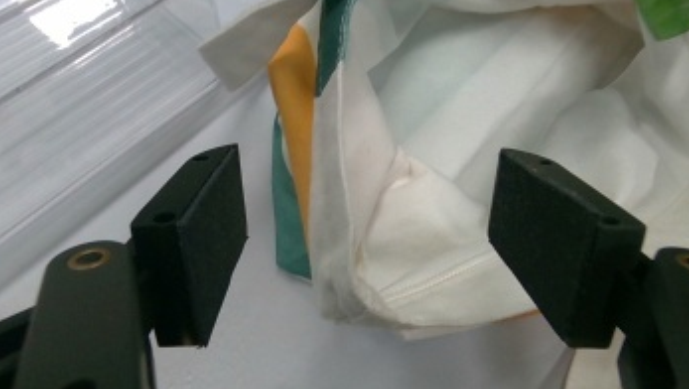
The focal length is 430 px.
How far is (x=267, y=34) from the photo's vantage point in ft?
0.546

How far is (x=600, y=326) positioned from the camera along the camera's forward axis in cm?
8.0

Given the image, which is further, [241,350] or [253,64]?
[241,350]

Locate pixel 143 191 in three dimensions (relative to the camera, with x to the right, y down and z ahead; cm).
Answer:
(-11.3, -0.2, 23.9)

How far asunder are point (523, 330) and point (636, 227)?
0.173 metres

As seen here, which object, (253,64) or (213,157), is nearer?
(213,157)

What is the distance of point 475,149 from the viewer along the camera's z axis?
26.7 cm

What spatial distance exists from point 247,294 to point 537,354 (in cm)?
15.2

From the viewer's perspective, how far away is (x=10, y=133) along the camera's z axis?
245 millimetres

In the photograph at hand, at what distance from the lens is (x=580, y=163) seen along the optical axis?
208mm

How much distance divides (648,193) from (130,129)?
27.5 cm

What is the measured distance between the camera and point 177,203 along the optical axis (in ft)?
0.260

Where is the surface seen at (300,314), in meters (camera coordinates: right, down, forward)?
(-0.022, 0.061, 0.220)

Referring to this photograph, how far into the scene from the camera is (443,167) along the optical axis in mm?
260

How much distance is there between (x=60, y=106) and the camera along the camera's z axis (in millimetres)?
257

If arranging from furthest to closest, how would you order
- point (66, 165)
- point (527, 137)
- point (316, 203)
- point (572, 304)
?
1. point (527, 137)
2. point (66, 165)
3. point (316, 203)
4. point (572, 304)

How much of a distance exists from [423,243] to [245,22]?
0.117 meters

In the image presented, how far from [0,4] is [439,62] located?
0.994 ft

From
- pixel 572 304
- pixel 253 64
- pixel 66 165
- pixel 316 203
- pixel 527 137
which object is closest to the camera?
pixel 572 304

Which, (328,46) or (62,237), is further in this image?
(62,237)

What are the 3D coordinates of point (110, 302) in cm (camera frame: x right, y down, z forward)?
(-3.4, 1.6, 6.2)

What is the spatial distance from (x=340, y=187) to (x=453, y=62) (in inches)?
8.09

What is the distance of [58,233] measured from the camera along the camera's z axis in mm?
224
